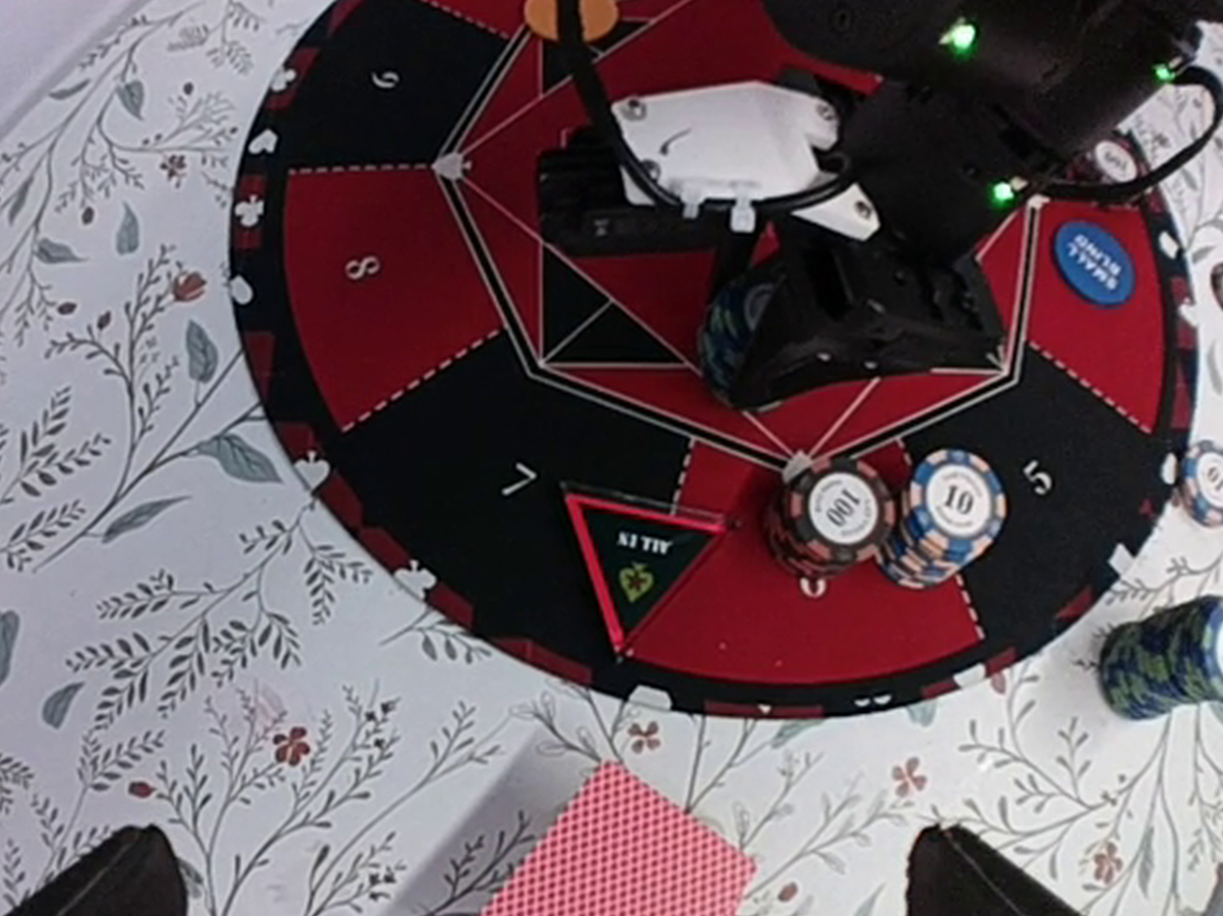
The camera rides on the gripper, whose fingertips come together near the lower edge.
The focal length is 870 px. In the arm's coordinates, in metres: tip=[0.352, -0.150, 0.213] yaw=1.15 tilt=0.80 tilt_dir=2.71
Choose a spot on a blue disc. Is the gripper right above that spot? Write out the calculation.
Blue disc: pixel (1096, 264)
Where the gripper would land: (535, 801)
Gap right in the picture ≈ 0.276 m
Gap up in the picture ≈ 0.226 m
Picture right, in the arm's axes = (cos(yaw), sin(yaw)) = (cos(1.15), sin(1.15)) = (0.408, 0.913)
Picture up, in the arm's axes = (-sin(yaw), cos(yaw)) = (-0.913, 0.408)
Move = gap right · picture right + gap up · picture up = 0.276 · (0.408, 0.913) + 0.226 · (-0.913, 0.408) = (-0.094, 0.344) m
Target = tip + move = (0.352, -0.150) + (-0.094, 0.344) = (0.258, 0.194) m
Distance to move = √((-0.094)² + 0.344²) = 0.357 m
Lined up (within 0.02 m)? 0.357 ≥ 0.02, so no
